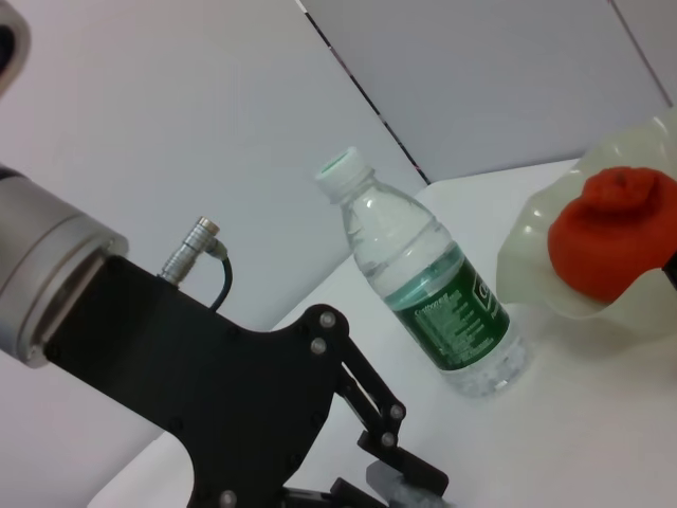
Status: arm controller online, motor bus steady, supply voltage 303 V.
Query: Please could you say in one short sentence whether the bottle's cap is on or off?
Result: The bottle's cap is on.
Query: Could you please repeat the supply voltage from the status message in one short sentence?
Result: The supply voltage is 303 V.
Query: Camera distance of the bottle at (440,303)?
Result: 38.7 centimeters, roughly.
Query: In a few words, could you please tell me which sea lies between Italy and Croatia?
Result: The Adriatic Sea
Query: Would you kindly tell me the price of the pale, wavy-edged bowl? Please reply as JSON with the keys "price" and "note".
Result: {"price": null, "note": "I'm sorry, the price can't be told from the photo."}
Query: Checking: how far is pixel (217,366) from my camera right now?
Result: Looks like 22.9 centimeters.
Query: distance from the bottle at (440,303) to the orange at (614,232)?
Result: Estimated: 11.0 centimeters.
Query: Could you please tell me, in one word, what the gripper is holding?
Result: Nothing
